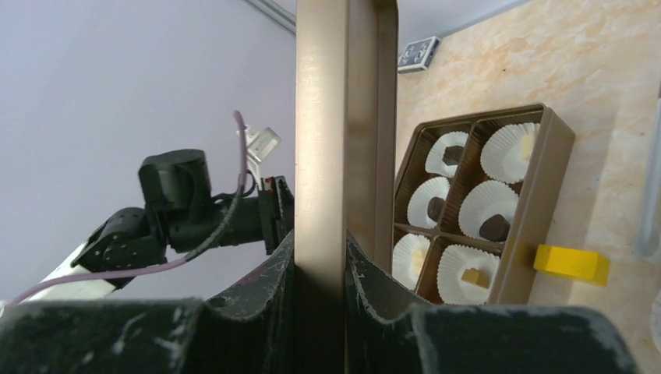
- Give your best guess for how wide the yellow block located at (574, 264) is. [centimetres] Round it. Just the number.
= 3
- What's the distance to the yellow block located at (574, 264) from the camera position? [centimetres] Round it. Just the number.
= 30
